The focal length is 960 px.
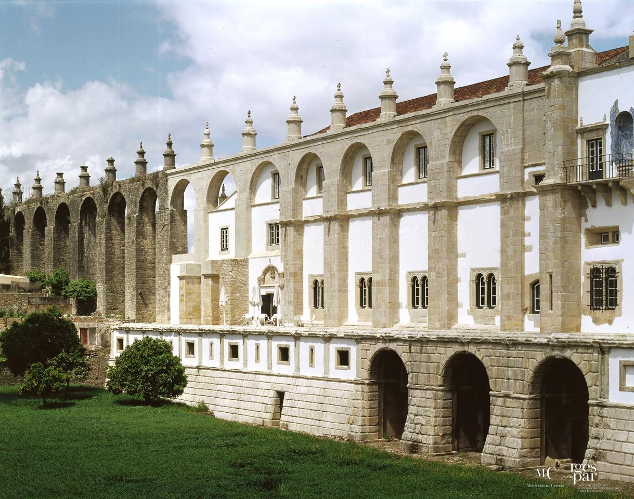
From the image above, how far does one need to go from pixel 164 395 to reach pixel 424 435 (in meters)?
15.3

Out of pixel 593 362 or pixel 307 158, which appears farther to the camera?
pixel 307 158

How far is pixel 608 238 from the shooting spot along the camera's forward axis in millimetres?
30703

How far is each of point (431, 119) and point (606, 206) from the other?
896 centimetres

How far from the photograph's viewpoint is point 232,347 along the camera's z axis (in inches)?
1735

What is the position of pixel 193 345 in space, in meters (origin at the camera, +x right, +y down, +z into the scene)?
(-6.07, 4.72, 46.97)

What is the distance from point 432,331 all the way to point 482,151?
7116 millimetres

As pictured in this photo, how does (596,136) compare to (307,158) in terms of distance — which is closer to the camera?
(596,136)

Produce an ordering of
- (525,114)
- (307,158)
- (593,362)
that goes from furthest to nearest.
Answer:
(307,158), (525,114), (593,362)

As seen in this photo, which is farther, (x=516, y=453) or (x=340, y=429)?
(x=340, y=429)

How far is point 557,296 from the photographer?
30.9 m

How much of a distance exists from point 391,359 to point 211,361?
37.5 feet

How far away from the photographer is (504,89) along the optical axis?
116ft

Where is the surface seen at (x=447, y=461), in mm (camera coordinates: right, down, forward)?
(4352, 7074, 31938)

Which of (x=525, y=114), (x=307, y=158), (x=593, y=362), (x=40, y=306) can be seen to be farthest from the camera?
(x=40, y=306)

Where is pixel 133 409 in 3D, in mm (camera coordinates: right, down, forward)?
(-8258, 7205, 43094)

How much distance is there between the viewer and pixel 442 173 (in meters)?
36.4

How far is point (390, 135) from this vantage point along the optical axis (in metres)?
39.1

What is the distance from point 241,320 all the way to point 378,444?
14.7 metres

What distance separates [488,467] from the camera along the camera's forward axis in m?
30.3

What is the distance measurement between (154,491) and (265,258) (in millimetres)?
20653

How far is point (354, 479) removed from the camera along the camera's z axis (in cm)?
2895

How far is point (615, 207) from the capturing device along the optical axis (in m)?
30.3
